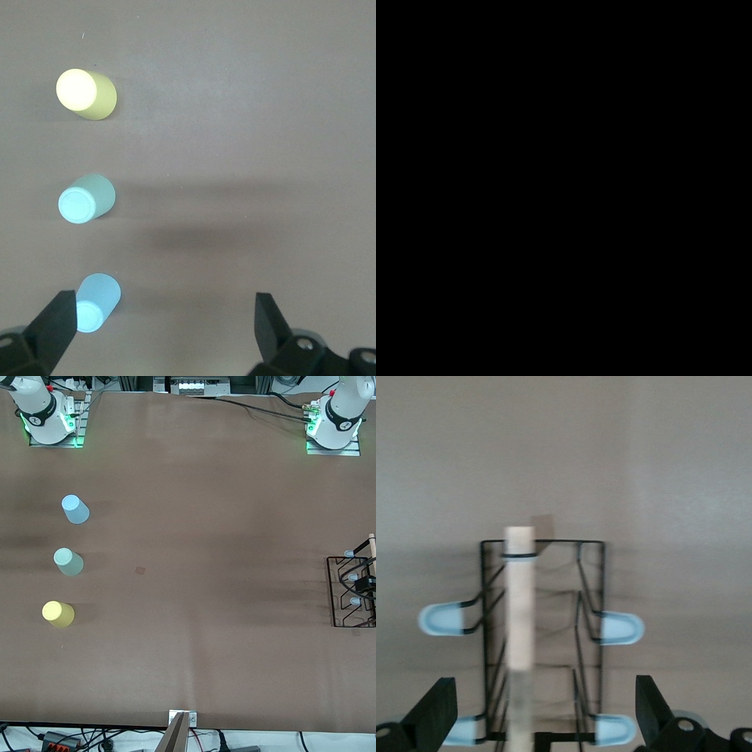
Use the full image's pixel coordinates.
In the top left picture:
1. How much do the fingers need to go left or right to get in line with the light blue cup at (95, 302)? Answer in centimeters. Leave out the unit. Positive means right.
-13.6
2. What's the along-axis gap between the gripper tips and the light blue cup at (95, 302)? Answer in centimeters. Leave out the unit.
30.1
